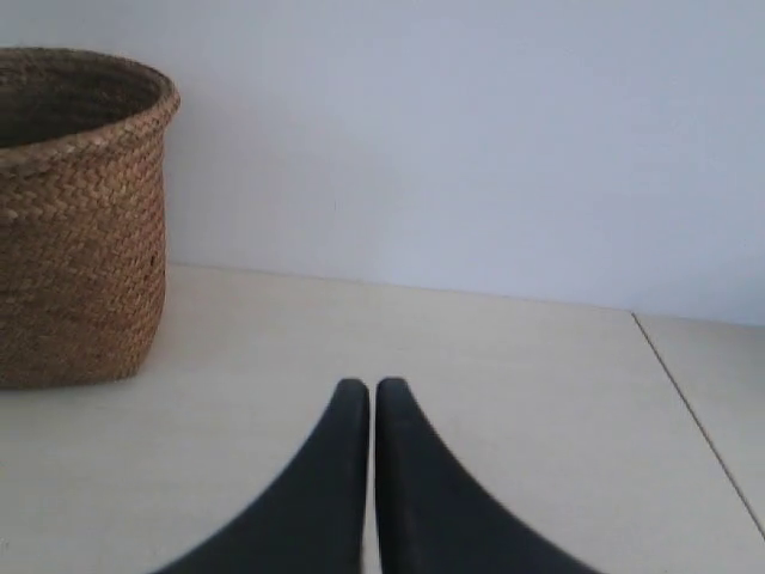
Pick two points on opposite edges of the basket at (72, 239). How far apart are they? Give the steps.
Physical span ~ 30.1 cm
Opposite edges: (90, 53), (90, 383)
Apparent span = 383 - 53 = 330 px
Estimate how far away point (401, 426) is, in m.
0.094
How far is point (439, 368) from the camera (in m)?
0.594
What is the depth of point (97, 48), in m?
0.558
